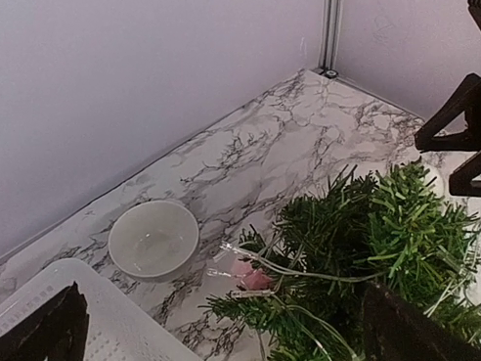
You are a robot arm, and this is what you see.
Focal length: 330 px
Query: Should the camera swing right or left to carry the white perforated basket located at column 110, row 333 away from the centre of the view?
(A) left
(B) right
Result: B
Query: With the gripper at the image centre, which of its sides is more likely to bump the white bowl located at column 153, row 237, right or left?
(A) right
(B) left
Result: B
